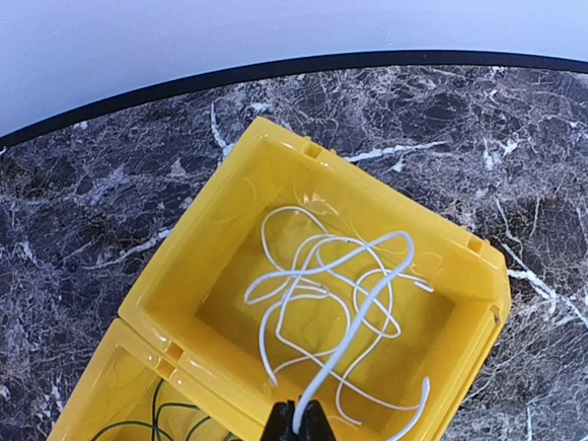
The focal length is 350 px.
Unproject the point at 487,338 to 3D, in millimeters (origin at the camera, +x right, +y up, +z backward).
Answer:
(110, -66, -168)

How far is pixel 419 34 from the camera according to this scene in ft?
0.91

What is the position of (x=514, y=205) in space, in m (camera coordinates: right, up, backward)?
(0.170, 0.013, -0.231)

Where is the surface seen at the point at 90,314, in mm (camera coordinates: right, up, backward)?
(-151, -69, -221)

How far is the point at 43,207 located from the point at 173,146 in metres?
0.13

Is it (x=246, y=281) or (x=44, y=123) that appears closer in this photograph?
(x=246, y=281)

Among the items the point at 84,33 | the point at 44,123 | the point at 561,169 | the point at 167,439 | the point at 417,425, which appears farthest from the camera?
the point at 44,123

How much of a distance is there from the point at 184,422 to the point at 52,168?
0.790ft

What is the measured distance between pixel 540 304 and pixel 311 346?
0.17 meters

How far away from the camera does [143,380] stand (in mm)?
180

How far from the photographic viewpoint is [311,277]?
0.22 metres

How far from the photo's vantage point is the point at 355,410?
0.19m

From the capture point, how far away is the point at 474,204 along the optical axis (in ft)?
0.77

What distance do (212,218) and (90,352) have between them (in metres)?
0.15

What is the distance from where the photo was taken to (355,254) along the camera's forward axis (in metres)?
0.21

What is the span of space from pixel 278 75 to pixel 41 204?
0.778 ft

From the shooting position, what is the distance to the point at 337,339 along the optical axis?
20.7 cm

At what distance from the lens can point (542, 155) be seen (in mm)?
243

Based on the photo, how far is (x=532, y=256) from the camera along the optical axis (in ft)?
0.72

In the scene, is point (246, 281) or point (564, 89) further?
point (564, 89)

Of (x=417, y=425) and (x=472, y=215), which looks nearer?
(x=417, y=425)

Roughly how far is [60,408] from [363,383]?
0.753 feet

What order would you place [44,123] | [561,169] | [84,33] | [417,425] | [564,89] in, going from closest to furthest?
1. [417,425]
2. [84,33]
3. [561,169]
4. [564,89]
5. [44,123]
